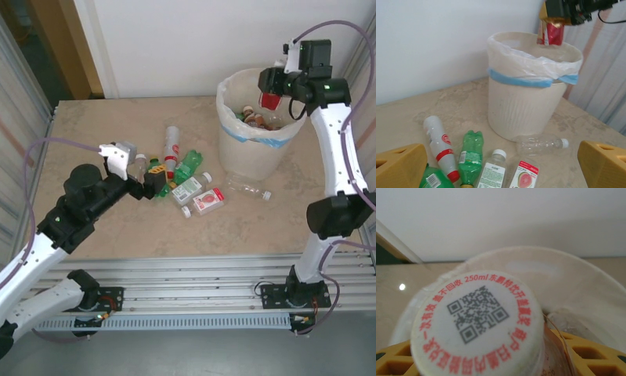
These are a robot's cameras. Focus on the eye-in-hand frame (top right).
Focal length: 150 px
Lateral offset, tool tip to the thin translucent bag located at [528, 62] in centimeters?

right 5.8 cm

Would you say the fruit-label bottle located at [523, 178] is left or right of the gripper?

right

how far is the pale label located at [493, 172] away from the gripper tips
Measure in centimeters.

32.7 cm

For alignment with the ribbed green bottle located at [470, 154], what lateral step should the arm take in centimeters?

left 7.7 cm

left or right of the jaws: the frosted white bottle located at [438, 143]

left

